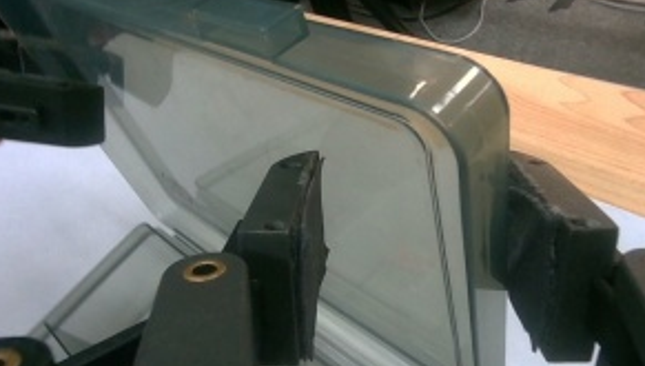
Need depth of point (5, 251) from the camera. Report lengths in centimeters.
35.3
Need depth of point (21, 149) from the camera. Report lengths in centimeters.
43.3
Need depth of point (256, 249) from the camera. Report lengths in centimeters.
7.5
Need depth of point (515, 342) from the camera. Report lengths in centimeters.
19.7
